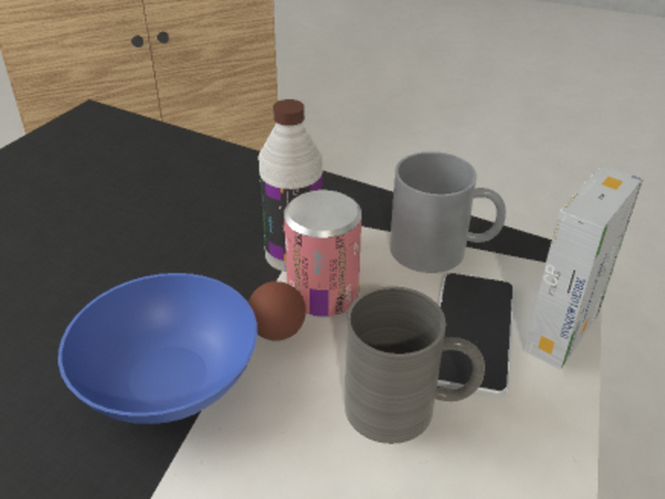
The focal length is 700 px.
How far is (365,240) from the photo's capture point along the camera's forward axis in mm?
807

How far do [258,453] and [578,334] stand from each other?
316 millimetres

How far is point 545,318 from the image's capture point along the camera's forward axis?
636 millimetres

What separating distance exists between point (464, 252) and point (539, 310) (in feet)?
0.514

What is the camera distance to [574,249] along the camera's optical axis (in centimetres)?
57.8

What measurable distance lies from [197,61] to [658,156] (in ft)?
5.637

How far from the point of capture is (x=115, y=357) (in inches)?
25.68

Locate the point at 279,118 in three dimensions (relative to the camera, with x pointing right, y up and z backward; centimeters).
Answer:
(-5.0, 12.5, -66.6)

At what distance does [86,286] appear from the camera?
74.5 cm

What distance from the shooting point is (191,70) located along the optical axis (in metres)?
1.757

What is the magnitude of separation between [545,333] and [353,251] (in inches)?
7.63

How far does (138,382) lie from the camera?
0.639m

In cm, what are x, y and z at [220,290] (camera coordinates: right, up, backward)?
(-10.6, -3.9, -66.9)

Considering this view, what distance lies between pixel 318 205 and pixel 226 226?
0.191 meters

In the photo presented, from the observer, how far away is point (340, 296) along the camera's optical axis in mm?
692

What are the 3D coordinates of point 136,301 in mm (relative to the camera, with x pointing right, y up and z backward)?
(-187, -49, -675)

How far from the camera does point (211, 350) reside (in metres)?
0.666
